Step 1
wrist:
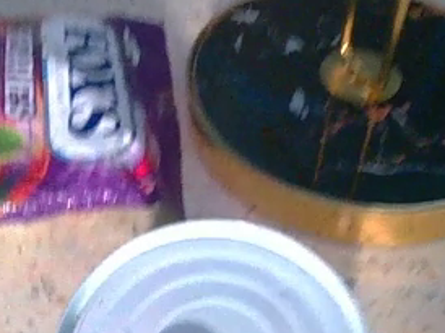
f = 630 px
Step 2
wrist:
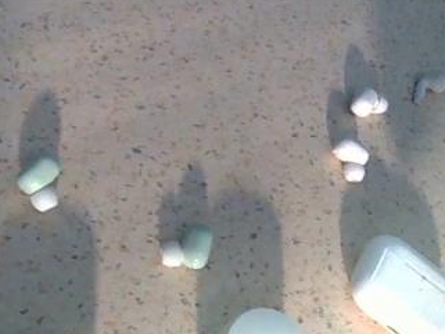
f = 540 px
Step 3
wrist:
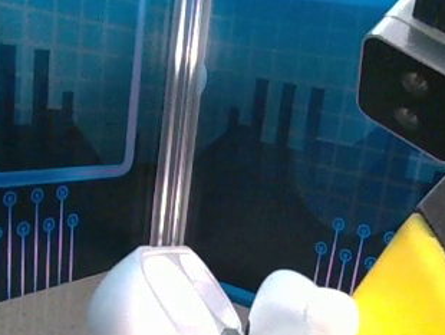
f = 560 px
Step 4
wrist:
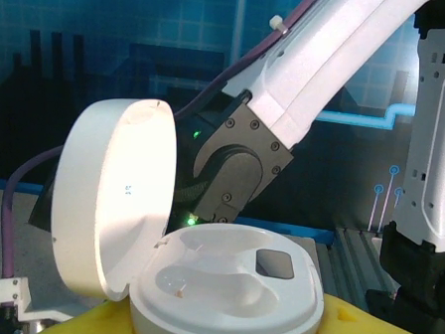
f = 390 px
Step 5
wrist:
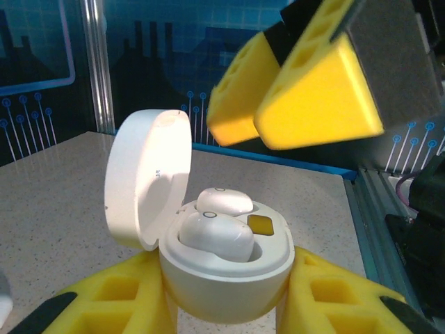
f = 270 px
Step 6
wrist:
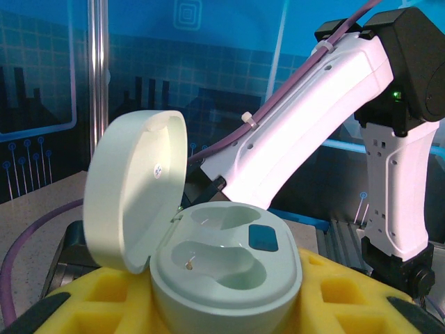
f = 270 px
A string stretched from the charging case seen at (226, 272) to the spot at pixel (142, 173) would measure 4 cm.
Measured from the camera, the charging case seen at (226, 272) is 7 cm away.
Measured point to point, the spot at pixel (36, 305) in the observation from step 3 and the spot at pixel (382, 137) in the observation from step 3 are 47 cm apart.
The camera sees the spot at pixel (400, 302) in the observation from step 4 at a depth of 41 cm.
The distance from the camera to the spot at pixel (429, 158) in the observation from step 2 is 35 cm.
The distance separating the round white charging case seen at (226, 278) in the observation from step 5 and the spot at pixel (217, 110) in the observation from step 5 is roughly 9 cm.
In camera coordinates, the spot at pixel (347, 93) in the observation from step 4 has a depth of 67 cm.
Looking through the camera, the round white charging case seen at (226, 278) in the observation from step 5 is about 6 cm away.
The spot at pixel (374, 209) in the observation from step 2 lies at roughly 32 cm from the camera.
